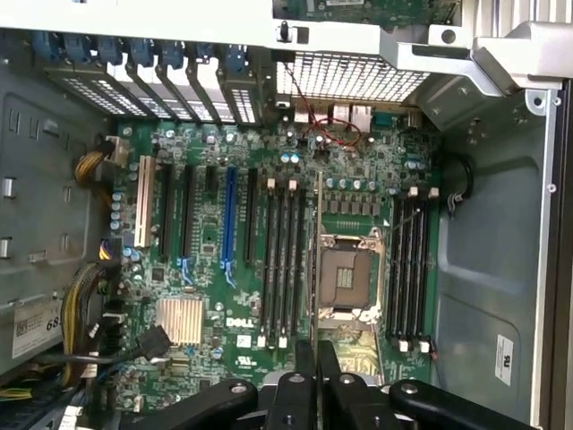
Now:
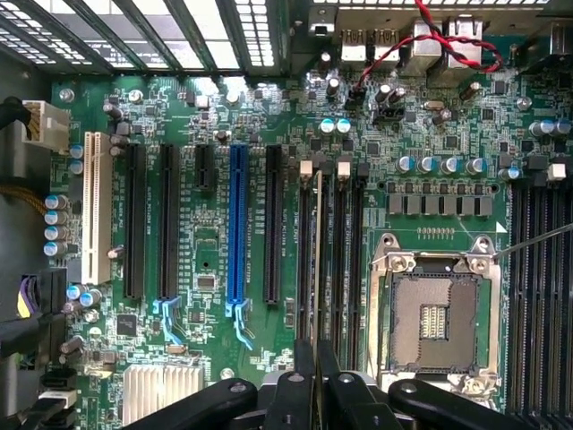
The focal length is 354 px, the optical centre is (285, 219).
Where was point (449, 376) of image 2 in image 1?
[353, 310]
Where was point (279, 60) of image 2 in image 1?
[258, 118]
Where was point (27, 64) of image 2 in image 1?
[106, 113]
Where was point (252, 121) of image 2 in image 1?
[241, 152]
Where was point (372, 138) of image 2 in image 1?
[312, 166]
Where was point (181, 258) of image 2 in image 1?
[193, 234]
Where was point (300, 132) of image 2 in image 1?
[269, 160]
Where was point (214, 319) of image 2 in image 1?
[212, 272]
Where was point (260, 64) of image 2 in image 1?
[247, 120]
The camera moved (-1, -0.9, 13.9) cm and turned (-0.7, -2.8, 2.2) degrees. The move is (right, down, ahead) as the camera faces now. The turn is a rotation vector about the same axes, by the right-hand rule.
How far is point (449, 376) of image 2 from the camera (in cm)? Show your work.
Match in image 1: (353, 310)
Lens distortion: small
With the camera's turn undone = (353, 310) rotated by (0.7, 2.8, -2.2) degrees = (374, 303)
Disparity in x = 374 - 449 = -75 px
Pixels from centre = 374 - 285 = 89 px
Depth = (focal length * move right - pixels from centre * move ahead) / disparity = (354 * (-1) - 89 * 13.9) / (-75) = (-354 - 1237.1) / (-75) = -1591.1 / (-75) = 21.2 cm
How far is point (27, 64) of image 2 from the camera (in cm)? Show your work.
Match in image 1: (106, 113)
Lens distortion: small
With the camera's turn undone = (106, 113) rotated by (0.7, 2.8, -2.2) degrees = (123, 117)
Disparity in x = 123 - 27 = 96 px
Pixels from centre = 123 - 285 = -162 px
Depth = (focal length * move right - pixels from centre * move ahead) / disparity = (354 * (-1) - (-162) * 13.9) / 96 = (-354 - (-2251.8)) / 96 = 1897.8 / 96 = 19.8 cm
